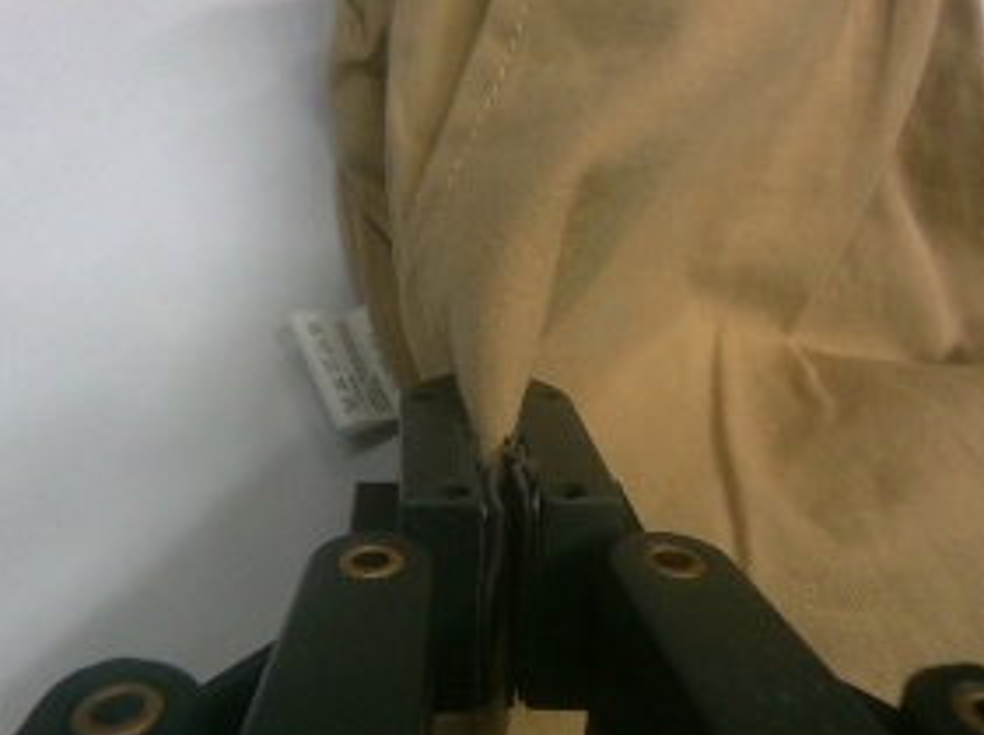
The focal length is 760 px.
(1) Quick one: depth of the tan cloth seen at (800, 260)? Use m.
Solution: 0.183 metres
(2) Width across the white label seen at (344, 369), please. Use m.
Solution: 0.015 metres
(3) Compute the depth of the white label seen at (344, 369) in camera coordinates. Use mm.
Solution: 151 millimetres
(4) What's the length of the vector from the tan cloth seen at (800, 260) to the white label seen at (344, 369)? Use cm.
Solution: 11.5 centimetres
